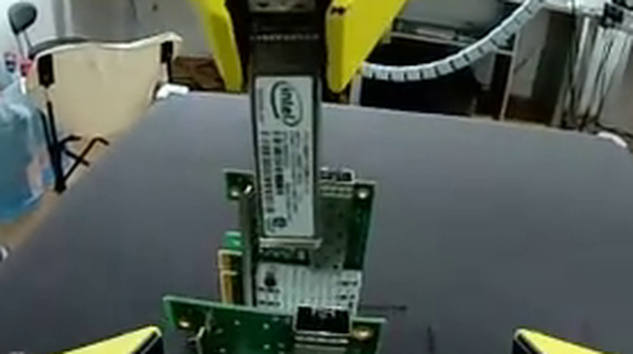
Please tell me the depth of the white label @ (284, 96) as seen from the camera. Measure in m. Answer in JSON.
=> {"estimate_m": 0.090}
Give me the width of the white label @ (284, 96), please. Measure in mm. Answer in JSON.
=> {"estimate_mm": 12}
